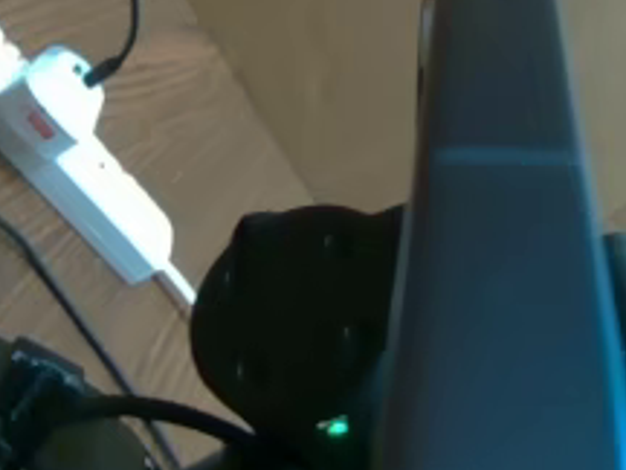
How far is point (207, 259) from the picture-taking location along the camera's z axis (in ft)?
2.45

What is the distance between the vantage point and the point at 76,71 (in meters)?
0.57

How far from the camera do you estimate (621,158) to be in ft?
3.21

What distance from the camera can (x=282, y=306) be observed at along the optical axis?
0.774 feet

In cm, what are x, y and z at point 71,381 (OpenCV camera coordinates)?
(-7.0, 4.3, 28.9)

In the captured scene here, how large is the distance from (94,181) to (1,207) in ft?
0.21

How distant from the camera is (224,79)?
981 millimetres

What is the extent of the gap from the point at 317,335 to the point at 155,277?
44.6cm

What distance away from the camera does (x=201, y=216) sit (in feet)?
2.54

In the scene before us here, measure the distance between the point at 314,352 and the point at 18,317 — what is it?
1.091 ft

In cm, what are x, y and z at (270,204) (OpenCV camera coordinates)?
(-3.7, -2.9, 92.5)

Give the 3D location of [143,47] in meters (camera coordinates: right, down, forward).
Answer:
(-0.144, -0.162, 0.839)

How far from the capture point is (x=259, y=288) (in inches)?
9.50

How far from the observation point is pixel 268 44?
99.8cm

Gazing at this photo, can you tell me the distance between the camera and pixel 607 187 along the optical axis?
0.99 meters
